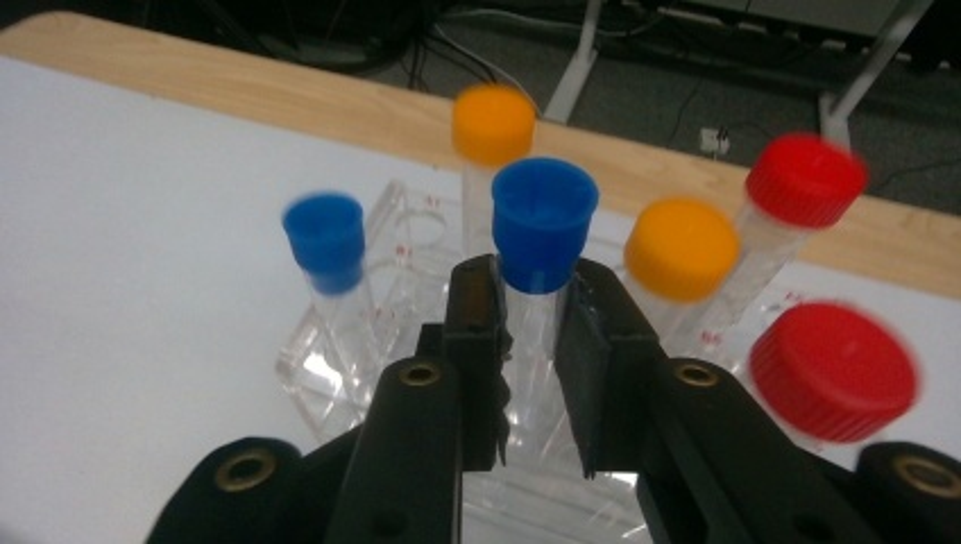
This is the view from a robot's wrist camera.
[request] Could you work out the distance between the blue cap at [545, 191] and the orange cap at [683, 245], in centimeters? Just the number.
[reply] 4.4
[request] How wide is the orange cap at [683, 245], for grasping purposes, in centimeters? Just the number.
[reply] 2.0
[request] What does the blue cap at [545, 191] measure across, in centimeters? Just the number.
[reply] 1.3
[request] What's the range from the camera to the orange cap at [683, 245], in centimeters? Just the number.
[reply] 9.8
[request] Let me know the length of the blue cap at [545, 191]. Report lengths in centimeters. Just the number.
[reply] 1.9
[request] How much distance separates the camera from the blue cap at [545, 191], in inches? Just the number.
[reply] 2.7
